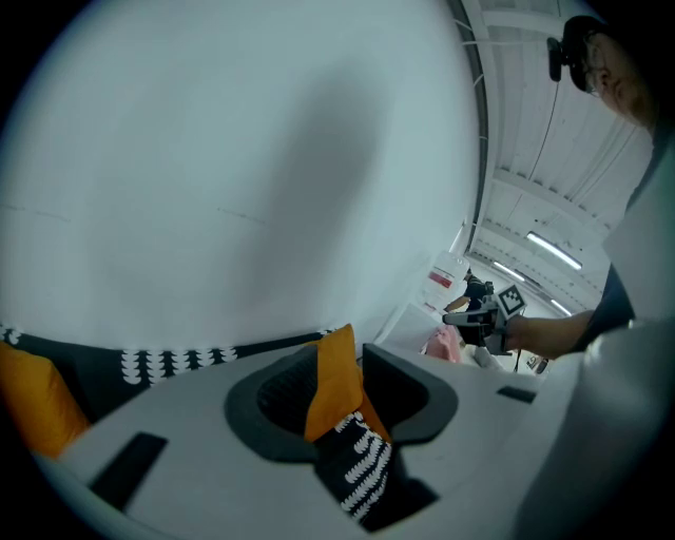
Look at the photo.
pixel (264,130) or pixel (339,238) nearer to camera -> pixel (264,130)
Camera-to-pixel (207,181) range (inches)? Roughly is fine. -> approx. 8 inches
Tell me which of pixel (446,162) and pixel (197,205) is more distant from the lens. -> pixel (446,162)
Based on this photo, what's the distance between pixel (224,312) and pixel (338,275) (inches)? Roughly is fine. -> approx. 14 inches
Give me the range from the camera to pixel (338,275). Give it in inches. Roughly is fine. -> approx. 22 inches
